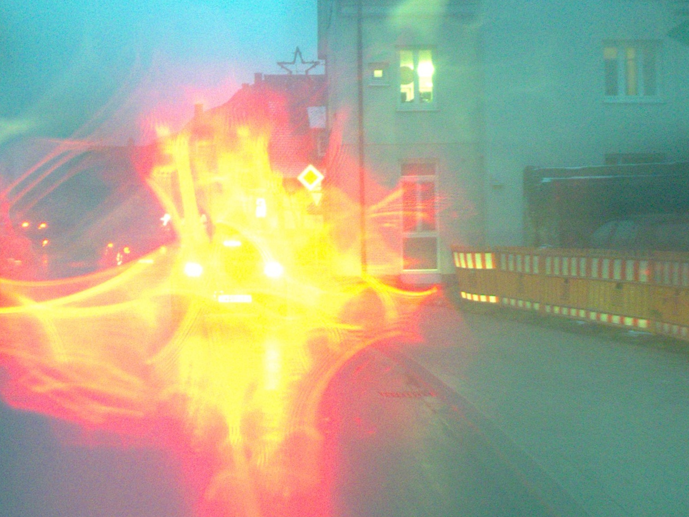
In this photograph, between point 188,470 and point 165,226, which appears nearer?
point 188,470

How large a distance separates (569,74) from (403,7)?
13.5ft

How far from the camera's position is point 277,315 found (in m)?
23.1

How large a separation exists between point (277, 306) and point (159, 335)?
6.03 feet

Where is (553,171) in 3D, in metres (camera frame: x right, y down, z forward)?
(3.92, -1.63, 28.43)

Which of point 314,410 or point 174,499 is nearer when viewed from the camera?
point 174,499

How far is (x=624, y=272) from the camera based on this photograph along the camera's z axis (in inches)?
756

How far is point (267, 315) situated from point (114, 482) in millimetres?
14079

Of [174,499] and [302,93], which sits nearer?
[174,499]

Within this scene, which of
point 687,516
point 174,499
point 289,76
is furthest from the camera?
point 289,76

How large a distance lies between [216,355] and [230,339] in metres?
0.32

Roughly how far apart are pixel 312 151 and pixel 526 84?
11.7m

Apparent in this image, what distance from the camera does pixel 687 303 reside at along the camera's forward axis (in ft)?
56.4

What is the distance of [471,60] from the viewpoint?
3506 centimetres

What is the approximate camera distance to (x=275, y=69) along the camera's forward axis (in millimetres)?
44793

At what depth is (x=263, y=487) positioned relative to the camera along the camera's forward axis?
8.76m

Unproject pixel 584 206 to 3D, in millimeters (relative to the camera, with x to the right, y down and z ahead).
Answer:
(4713, -1019, 29872)

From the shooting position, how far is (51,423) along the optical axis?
11.5 m

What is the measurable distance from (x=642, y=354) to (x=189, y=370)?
8.14 m

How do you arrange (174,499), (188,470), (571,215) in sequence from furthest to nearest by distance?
(571,215)
(188,470)
(174,499)

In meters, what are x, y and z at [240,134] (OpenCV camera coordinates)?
(-3.06, -3.63, 44.83)

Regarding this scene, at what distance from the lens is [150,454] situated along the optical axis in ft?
33.1

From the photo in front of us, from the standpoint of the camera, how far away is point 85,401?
13.5m
